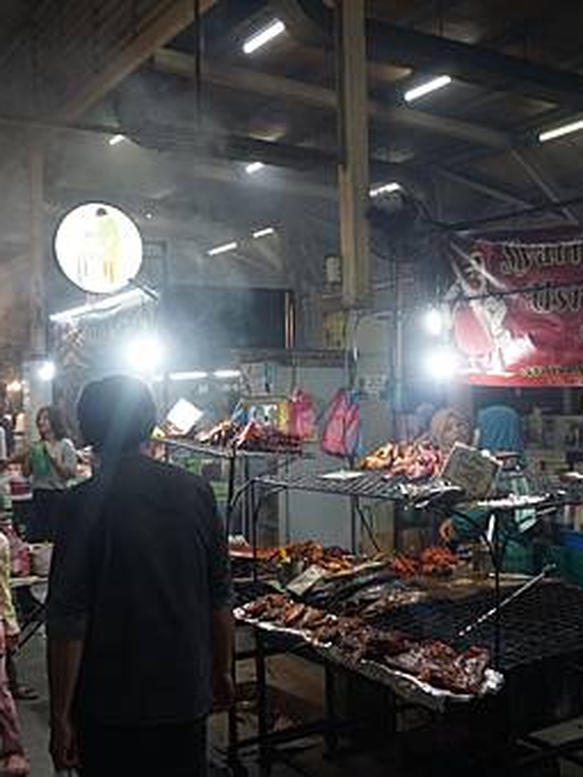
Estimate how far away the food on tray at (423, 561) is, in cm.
515.8
